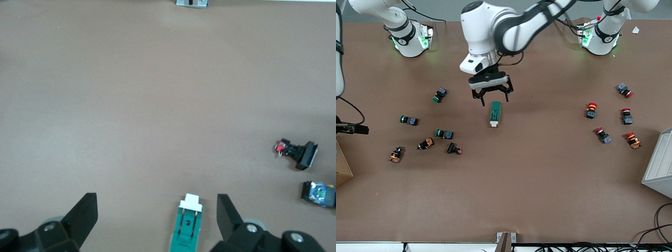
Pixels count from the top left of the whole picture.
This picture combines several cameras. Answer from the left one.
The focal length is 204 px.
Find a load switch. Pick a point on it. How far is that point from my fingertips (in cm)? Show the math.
Where the fingertips would meet: pixel (156, 205), depth ~ 16.4 cm
Load switch: pixel (188, 231), depth ~ 33.9 cm
Ahead = object depth - fingertip depth = 33.9 - 16.4 = 17.5 cm
Right of the fingertips ~ 4.1 cm
Down from the fingertips ~ 11.0 cm
Total distance = sqrt(ahead**2 + right**2 + down**2) = sqrt(17.5**2 + 4.1**2 + 11.0**2) = 21.1 cm
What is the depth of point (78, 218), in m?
0.122
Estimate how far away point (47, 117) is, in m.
0.478
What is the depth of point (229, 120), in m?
0.439
